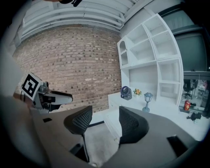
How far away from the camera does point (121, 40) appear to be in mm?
854

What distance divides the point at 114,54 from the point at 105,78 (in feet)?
2.15

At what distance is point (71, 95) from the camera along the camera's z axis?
6.41 inches

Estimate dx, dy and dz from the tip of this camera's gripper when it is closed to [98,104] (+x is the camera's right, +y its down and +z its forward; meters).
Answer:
(-0.132, 0.422, 0.921)

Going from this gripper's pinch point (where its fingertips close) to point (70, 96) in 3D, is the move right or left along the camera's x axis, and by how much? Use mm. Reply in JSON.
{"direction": "left", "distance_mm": 120}

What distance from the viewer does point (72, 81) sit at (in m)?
0.81

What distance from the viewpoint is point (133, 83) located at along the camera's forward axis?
1116 mm

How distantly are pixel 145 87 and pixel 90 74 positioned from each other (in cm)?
113.0

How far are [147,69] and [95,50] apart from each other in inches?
43.37

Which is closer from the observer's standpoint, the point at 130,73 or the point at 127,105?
the point at 127,105

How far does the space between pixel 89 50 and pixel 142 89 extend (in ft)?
4.50

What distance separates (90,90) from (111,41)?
131.8cm

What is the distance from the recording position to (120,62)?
1001mm

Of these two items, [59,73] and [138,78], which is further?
[138,78]

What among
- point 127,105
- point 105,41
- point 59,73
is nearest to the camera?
point 127,105

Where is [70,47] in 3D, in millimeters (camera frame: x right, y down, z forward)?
(-695, -691, 738)

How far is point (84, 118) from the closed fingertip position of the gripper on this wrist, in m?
0.05

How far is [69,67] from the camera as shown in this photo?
0.77 m

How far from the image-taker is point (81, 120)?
0.06 m

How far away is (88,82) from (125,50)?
0.94 m

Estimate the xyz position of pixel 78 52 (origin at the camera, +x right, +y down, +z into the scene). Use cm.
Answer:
(-51.9, -57.9, 81.6)

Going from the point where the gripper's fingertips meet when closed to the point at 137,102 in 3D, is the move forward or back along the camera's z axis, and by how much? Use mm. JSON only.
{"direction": "forward", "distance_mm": 443}

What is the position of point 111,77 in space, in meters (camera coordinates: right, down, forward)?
(0.154, -0.117, 1.119)

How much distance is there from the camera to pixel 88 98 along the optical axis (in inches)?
36.80

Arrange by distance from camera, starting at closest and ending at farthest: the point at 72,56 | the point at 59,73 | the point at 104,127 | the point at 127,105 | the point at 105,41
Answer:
1. the point at 127,105
2. the point at 59,73
3. the point at 72,56
4. the point at 104,127
5. the point at 105,41

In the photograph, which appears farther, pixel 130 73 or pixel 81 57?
pixel 130 73

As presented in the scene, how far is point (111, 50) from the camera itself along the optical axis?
1085mm
